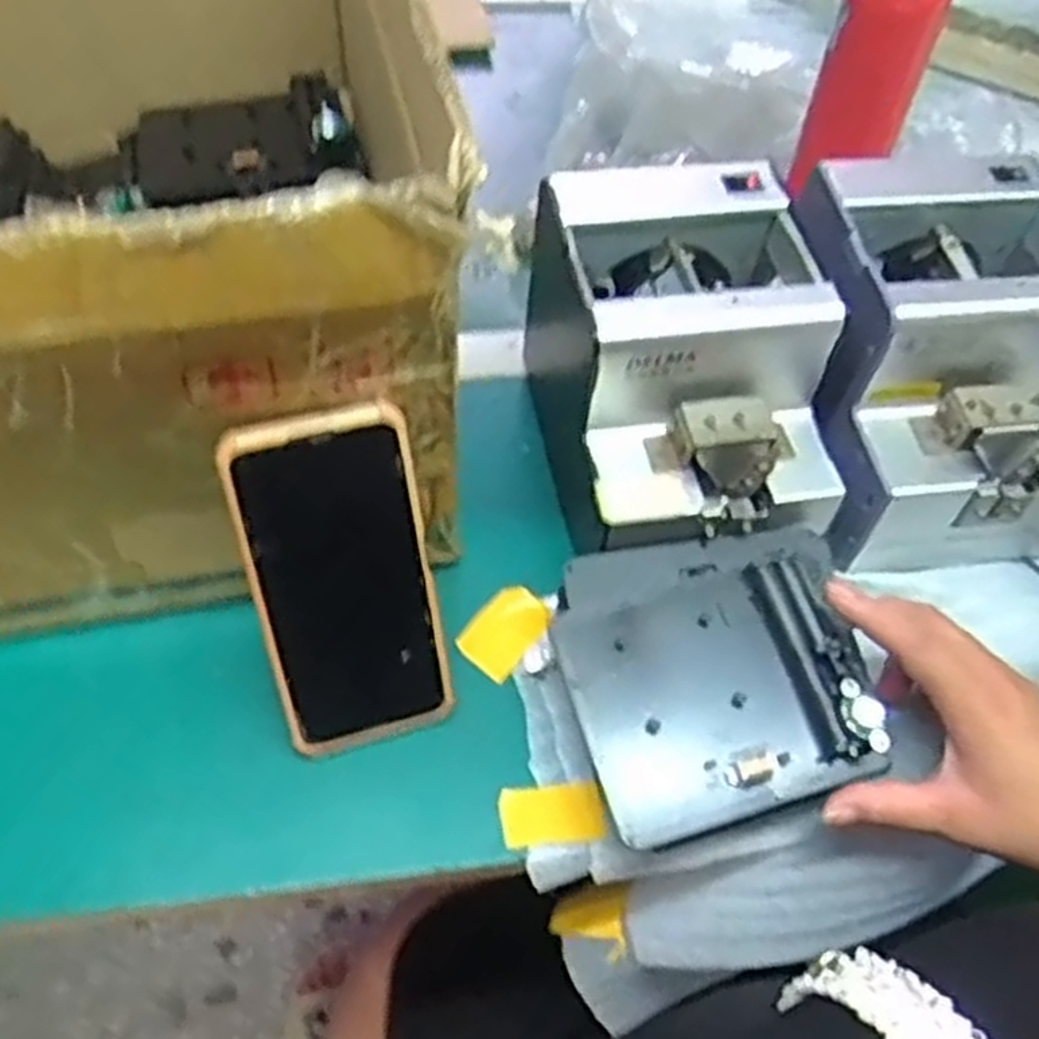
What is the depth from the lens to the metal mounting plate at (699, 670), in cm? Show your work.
Opposite edges: (660, 544), (751, 819)
Real size across the view ≈ 13.7 cm
Size in pixels = √((751 - 660)² + (819 - 544)²) = 290 px
Focal length ≈ 1010 px
Distance from the camera = focal length × real size / size in pixels = 1010 × 13.7 / 290 = 47.7 cm
